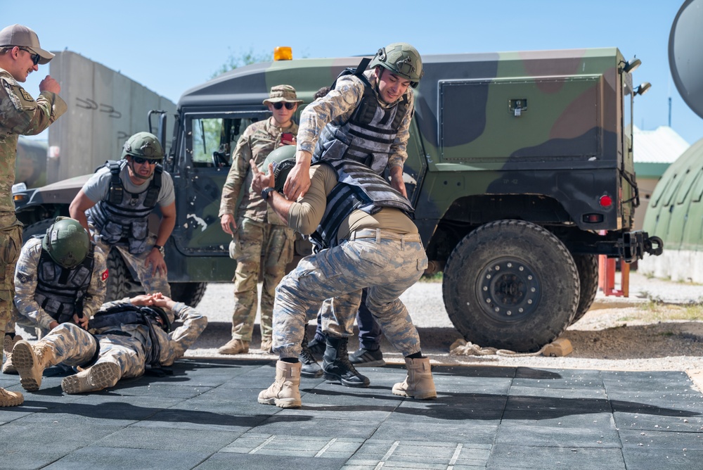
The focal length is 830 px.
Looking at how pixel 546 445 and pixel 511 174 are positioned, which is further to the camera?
pixel 511 174

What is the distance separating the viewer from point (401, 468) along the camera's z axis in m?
3.04

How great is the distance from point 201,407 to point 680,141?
32.1 metres

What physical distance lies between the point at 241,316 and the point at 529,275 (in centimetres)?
232

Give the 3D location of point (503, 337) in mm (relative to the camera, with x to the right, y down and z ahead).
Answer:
(1223, 822, 6688)

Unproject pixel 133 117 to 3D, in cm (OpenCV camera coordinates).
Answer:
(-380, -206, 1454)

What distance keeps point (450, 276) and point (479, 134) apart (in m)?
1.19

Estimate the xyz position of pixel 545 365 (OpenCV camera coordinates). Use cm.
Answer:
(139, 93, 595)

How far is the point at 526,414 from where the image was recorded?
409 centimetres

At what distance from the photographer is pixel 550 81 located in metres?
6.73

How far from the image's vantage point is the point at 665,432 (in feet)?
12.0

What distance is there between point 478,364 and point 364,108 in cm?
216

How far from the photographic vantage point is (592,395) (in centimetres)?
458

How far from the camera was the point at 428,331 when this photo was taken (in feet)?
28.3

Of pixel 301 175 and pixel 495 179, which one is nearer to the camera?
pixel 301 175

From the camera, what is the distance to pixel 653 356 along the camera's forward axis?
6.56 meters

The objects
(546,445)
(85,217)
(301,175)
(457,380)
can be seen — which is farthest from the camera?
(85,217)

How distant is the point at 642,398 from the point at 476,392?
89 cm

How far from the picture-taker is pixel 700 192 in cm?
1662

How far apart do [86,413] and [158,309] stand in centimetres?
156

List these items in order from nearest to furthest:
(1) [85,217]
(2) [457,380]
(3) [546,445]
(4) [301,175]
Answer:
1. (3) [546,445]
2. (4) [301,175]
3. (2) [457,380]
4. (1) [85,217]

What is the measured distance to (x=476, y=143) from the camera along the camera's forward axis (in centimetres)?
682

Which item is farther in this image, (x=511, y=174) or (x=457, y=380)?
(x=511, y=174)
